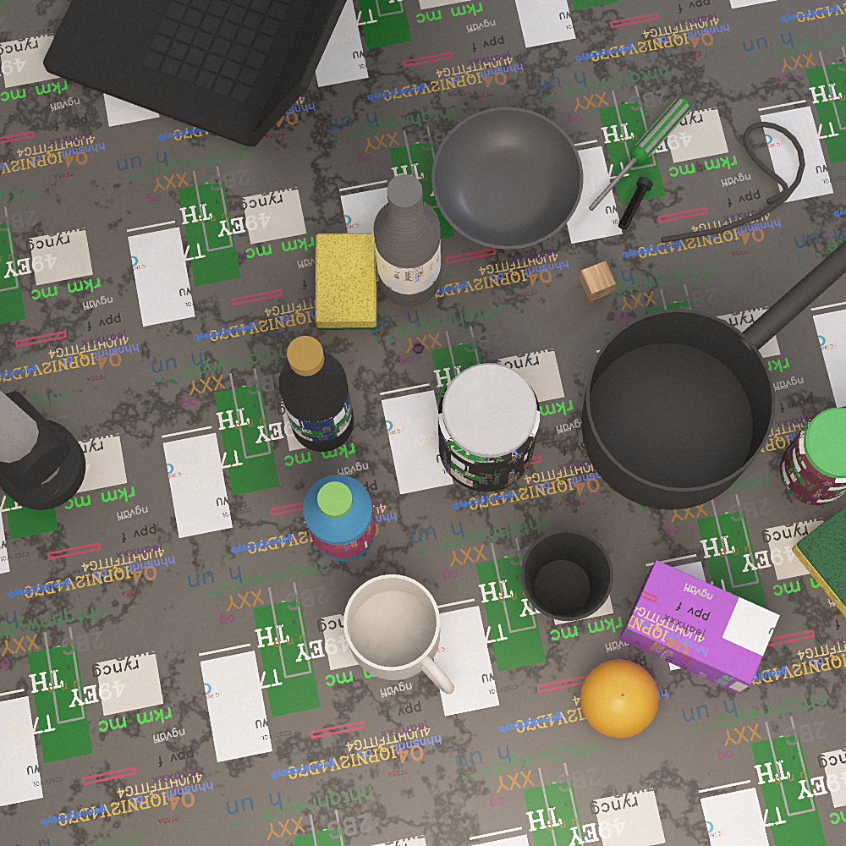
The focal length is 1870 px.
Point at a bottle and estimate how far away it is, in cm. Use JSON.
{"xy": [315, 396], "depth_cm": 161.0}
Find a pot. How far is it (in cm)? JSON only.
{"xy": [687, 398], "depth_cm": 177.2}
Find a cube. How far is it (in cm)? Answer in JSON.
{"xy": [597, 281], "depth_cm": 177.9}
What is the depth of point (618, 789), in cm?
168.8
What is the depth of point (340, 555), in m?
1.711
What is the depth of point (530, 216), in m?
1.818
